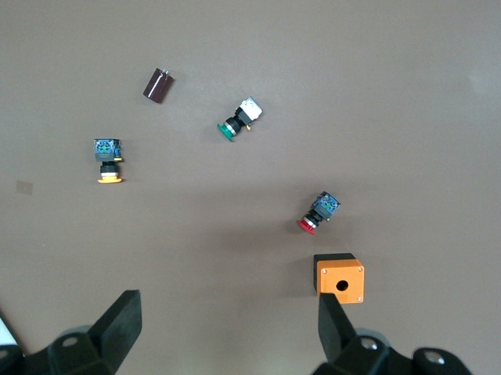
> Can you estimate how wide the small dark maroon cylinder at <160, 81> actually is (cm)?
Roughly 3.2 centimeters.
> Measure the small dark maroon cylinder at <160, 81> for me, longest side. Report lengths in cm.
Roughly 5.2 centimeters.
